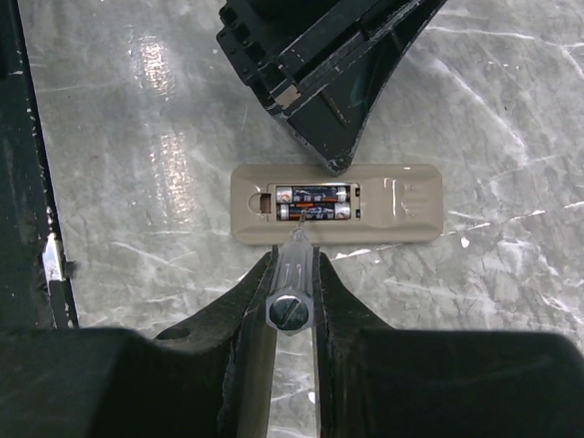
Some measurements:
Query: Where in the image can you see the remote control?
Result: [391, 203]
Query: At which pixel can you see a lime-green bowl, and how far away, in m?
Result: can't see any lime-green bowl
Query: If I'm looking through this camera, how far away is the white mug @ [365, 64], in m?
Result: not found
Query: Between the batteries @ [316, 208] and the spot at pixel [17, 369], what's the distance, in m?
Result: 0.206
